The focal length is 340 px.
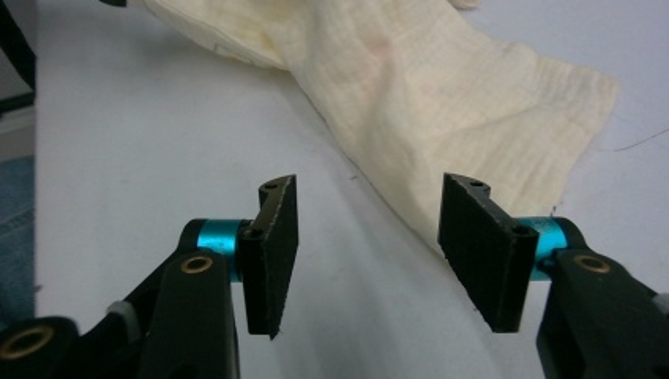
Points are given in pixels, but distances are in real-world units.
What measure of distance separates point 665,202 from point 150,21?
1.149ft

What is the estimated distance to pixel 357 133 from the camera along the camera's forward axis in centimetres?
18.6

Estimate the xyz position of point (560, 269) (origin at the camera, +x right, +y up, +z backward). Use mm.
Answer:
(44, -16, -66)

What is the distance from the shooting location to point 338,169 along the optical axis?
178 millimetres

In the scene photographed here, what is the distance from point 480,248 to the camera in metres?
0.083

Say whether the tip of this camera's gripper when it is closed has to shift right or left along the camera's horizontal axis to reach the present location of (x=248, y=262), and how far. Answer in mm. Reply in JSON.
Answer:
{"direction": "left", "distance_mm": 27}

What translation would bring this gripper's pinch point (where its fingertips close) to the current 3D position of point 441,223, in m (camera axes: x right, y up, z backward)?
(0.026, -0.005, 0.000)

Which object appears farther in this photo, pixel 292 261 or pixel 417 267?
pixel 417 267

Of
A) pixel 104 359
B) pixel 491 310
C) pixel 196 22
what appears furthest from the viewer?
pixel 196 22

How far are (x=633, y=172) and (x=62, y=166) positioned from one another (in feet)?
0.988

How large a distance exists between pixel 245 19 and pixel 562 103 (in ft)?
0.641

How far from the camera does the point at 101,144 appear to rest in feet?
0.656

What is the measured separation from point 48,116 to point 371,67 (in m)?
0.207

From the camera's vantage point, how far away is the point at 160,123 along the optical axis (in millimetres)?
206

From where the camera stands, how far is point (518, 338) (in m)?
0.129

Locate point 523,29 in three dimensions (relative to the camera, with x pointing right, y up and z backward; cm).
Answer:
(13.1, 11.1, -23.7)

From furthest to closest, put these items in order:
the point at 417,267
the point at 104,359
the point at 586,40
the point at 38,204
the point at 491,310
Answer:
the point at 586,40
the point at 38,204
the point at 417,267
the point at 491,310
the point at 104,359

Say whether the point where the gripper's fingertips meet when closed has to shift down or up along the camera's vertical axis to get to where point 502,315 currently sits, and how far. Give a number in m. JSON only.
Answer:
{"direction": "down", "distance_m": 0.021}

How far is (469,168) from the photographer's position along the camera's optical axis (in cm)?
17.4

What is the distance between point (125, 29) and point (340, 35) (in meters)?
0.192

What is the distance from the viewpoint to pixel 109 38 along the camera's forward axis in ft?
0.864

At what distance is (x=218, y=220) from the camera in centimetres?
8.3

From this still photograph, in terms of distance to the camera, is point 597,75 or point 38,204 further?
point 597,75

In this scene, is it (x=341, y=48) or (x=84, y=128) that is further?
(x=84, y=128)

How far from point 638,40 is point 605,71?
0.044m

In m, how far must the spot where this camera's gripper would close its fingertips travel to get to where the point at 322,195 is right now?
0.059

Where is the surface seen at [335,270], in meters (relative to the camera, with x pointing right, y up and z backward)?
(0.001, -0.035, -0.148)
